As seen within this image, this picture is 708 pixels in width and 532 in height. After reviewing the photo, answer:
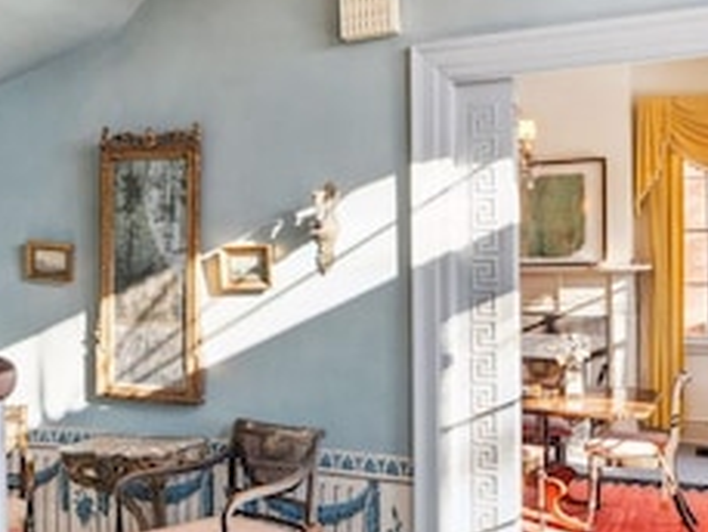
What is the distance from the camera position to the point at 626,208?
7172 mm

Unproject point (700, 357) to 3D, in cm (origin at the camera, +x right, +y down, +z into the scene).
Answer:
(273, 75, 709)

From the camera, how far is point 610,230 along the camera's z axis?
7175 mm

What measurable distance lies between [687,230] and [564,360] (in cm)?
196

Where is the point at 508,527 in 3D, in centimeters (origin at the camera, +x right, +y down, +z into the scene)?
(54, 95, 311)

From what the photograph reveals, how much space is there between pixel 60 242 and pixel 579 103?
16.1 ft

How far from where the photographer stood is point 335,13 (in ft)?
10.9

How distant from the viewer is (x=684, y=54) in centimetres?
291

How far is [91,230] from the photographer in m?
3.69

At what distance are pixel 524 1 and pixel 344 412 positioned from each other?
161cm

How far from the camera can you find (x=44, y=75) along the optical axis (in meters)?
3.78

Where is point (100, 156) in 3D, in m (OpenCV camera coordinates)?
(-1.13, -0.47, 3.68)

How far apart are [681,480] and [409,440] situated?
11.9ft

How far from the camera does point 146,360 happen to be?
11.7ft

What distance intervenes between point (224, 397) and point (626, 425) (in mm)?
4573

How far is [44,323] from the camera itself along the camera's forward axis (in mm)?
3745

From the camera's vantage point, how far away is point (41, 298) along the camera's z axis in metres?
3.75

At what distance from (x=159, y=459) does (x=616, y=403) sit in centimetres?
297
